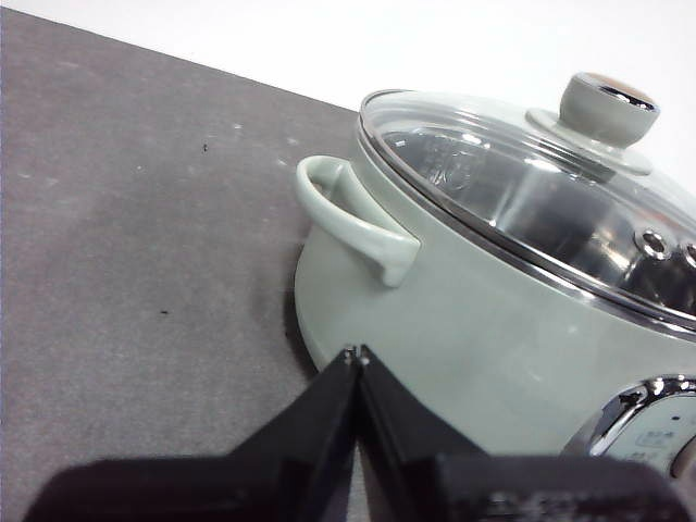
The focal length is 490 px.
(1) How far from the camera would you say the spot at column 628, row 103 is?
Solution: Around 230 mm
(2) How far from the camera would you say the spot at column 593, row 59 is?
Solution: Around 776 mm
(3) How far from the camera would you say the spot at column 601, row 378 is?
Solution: Around 180 mm
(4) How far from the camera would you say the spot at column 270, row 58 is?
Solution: Around 714 mm
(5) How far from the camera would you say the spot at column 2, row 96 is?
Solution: Around 425 mm
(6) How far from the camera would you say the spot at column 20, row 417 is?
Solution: Around 207 mm
